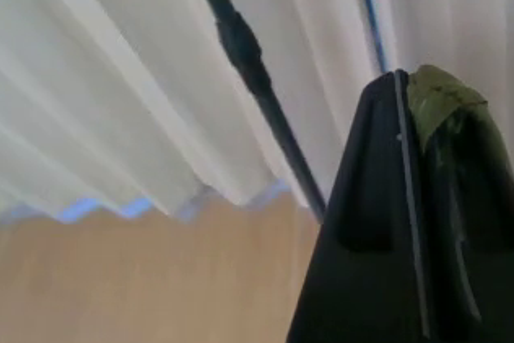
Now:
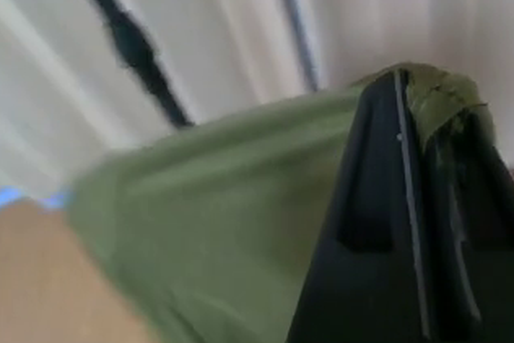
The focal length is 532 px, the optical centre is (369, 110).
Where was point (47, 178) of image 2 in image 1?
[124, 187]
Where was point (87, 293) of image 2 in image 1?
[163, 299]
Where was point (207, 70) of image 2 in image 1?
[282, 76]
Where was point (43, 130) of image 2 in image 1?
[123, 141]
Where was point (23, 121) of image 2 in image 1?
[106, 132]
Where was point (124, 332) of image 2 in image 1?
[201, 337]
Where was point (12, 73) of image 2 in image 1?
[97, 86]
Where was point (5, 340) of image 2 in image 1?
out of view
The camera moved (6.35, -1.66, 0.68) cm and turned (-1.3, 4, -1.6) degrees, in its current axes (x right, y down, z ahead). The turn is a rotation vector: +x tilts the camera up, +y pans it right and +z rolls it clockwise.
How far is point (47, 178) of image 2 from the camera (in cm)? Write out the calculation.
Same point in image 1: (124, 187)
Lens distortion: small
With the camera's turn undone = (124, 187) rotated by (1.3, -4, 1.6) degrees = (76, 170)
Parallax in x = 76 - 47 = 29 px
Pixels from centre = 76 - 369 = -293 px
Depth = (focal length × move right - pixels from centre × move ahead) / parallax = (532 × 6.35 - (-293) × 0.68) / 29 = (3378.2 - (-199.24)) / 29 = 3577.44 / 29 = 123.4 cm
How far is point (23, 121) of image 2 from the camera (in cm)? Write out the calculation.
Same point in image 1: (106, 132)
Lens distortion: small
With the camera's turn undone = (106, 132) rotated by (1.3, -4, 1.6) degrees = (58, 112)
Parallax in x = 58 - 23 = 35 px
Pixels from centre = 58 - 369 = -311 px
Depth = (focal length × move right - pixels from centre × move ahead) / parallax = (532 × 6.35 - (-311) × 0.68) / 35 = (3378.2 - (-211.48)) / 35 = 3589.68 / 35 = 102.6 cm
